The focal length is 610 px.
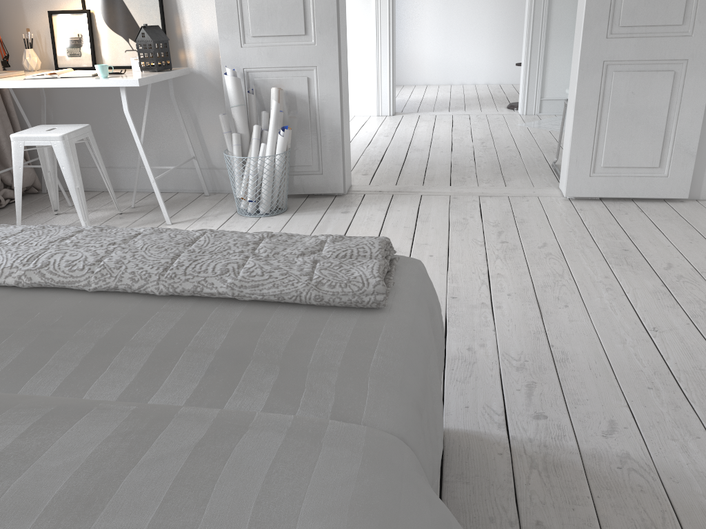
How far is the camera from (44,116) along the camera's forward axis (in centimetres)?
384

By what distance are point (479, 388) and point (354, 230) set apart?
4.93 feet

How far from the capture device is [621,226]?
312cm

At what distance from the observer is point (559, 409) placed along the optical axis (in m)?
1.72

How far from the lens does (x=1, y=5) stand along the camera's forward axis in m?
3.69

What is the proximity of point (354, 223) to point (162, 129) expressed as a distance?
146cm

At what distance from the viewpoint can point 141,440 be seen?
2.43 ft

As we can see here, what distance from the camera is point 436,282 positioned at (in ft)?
8.36

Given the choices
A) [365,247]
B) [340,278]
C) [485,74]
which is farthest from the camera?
[485,74]

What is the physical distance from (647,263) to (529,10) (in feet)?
13.6

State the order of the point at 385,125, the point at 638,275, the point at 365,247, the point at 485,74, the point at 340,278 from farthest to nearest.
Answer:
the point at 485,74, the point at 385,125, the point at 638,275, the point at 365,247, the point at 340,278

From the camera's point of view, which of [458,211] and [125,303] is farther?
[458,211]

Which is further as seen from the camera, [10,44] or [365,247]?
[10,44]

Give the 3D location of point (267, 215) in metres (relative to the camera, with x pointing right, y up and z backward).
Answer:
(-0.48, 0.27, -3.45)

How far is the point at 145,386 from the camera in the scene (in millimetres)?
923

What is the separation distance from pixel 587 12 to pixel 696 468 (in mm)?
2478

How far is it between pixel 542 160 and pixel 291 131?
6.72ft

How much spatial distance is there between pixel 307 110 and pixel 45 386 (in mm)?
2847

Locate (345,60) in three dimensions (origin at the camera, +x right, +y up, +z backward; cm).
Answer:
(-5, 119, -362)

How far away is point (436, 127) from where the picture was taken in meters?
5.83

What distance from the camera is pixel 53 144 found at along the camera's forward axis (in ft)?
10.1

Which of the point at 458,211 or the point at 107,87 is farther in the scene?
the point at 107,87

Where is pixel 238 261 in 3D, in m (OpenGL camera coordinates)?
(-0.23, 0.00, -1.23)
